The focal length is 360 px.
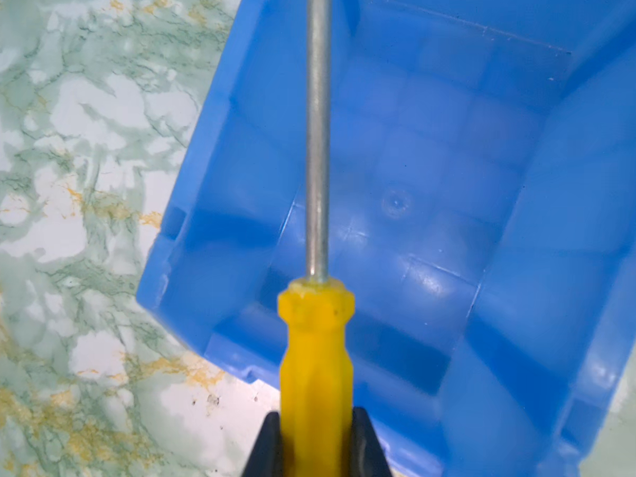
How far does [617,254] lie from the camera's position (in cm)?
10.9

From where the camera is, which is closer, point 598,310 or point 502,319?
point 598,310

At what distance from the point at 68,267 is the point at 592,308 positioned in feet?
1.025

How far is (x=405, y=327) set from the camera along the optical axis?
8.71 inches

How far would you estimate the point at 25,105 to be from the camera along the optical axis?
0.270 meters

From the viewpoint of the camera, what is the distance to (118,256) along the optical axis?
10.06 inches

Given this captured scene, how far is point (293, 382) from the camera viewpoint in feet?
0.268

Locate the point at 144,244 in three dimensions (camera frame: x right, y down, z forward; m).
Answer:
(-0.126, 0.004, 0.252)

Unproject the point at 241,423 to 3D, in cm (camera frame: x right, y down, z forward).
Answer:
(-5.2, 11.6, 24.0)

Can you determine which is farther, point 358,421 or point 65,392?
point 65,392

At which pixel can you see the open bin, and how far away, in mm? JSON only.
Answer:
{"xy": [486, 166], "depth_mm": 214}

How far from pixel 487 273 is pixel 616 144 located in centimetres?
9.7

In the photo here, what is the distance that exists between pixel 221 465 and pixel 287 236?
0.153 meters

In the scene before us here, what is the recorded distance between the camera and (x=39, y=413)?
26.7 centimetres

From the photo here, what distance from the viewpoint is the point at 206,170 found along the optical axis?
0.424ft

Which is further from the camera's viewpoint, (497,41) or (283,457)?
(497,41)

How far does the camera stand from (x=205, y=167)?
0.129 meters

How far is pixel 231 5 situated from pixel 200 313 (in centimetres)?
20.1

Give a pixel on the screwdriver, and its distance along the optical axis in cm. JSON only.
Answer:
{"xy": [316, 347], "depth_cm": 8.2}
